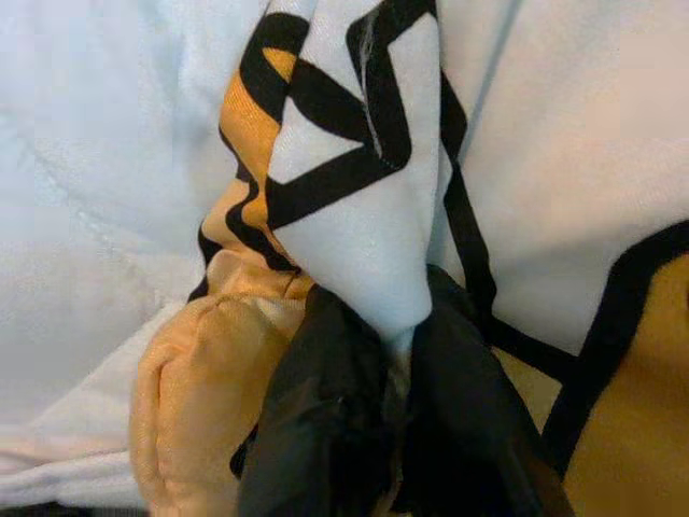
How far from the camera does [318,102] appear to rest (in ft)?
0.212

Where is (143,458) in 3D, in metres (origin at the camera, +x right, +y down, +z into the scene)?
(-0.036, 0.036, 0.078)

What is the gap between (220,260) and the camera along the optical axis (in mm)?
94

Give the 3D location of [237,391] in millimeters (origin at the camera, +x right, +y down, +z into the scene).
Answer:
(-20, 26, 83)

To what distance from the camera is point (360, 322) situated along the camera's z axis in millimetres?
68

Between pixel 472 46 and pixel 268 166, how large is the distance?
0.134ft

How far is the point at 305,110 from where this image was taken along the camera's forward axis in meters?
0.065

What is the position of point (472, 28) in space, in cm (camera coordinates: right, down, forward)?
(2.1, -3.9, 7.3)

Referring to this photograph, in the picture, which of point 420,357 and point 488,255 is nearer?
point 420,357

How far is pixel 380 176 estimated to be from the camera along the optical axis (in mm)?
65

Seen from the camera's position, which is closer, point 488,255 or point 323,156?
point 323,156

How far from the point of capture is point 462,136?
81 mm

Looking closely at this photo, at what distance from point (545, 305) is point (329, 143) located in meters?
0.049

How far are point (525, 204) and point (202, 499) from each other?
0.080 meters

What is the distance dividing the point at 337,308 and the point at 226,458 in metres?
0.038

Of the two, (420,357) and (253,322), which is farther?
(253,322)

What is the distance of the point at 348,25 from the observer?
6.3cm

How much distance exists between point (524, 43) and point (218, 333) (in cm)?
7.4

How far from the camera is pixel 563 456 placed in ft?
0.255

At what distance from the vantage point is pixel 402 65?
0.215ft
